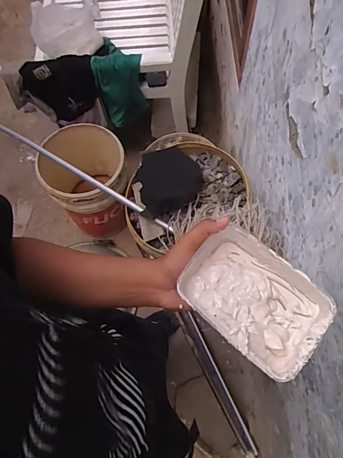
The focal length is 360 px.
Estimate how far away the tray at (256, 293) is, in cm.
43.3
